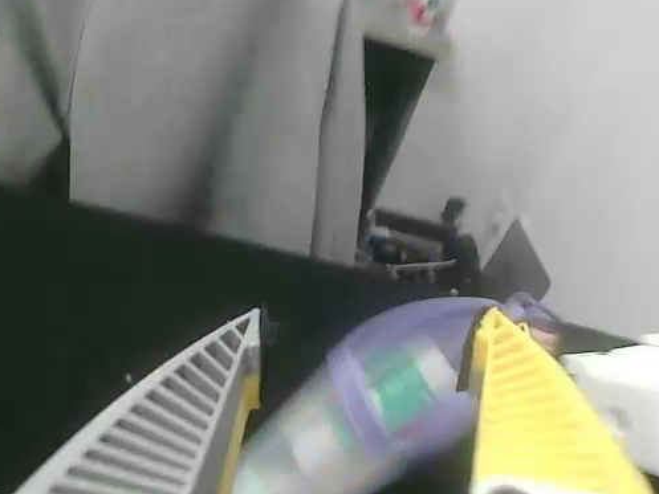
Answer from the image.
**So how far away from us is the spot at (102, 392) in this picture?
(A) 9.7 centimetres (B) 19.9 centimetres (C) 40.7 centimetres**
(C) 40.7 centimetres

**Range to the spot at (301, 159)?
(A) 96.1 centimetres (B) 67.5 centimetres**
(B) 67.5 centimetres

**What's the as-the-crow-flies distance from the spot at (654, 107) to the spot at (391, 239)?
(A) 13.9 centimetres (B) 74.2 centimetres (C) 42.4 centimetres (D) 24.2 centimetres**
(B) 74.2 centimetres

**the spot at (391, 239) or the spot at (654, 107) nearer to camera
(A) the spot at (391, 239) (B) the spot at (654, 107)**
(B) the spot at (654, 107)

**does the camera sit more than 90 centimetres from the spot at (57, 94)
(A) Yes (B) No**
(B) No

